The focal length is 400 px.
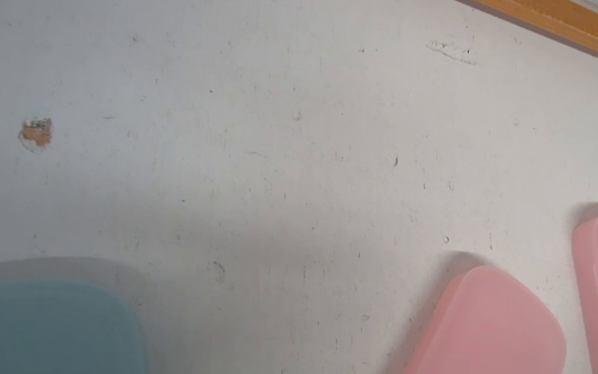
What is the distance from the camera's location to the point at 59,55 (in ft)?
0.63

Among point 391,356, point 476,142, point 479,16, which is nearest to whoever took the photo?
point 391,356

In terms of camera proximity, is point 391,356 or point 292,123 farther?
point 292,123

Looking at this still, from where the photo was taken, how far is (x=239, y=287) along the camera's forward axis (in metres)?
0.17

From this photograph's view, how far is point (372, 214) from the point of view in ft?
0.65

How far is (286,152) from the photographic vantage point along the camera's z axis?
200 mm

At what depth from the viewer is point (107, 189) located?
0.18 metres

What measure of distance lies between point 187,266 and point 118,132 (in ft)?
0.19

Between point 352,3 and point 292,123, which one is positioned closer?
point 292,123

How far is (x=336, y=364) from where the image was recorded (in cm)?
17.0

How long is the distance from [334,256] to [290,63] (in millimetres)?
94

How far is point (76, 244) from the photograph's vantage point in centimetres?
16.8

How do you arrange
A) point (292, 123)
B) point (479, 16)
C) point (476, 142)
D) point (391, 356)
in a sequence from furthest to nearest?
point (479, 16) → point (476, 142) → point (292, 123) → point (391, 356)

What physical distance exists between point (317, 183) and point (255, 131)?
0.04 meters

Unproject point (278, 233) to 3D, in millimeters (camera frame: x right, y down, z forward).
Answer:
(-8, 21, 185)

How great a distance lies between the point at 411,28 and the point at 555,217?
142 millimetres

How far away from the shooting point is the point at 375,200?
0.20m

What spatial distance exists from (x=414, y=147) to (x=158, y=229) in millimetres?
133

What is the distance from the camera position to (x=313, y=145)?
20.5 cm

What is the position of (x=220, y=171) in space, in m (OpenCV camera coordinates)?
(-0.032, -0.004, 0.190)

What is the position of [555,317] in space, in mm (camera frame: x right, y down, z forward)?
(153, 72, 205)

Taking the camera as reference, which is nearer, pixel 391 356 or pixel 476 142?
pixel 391 356

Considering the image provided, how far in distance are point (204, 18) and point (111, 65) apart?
46mm
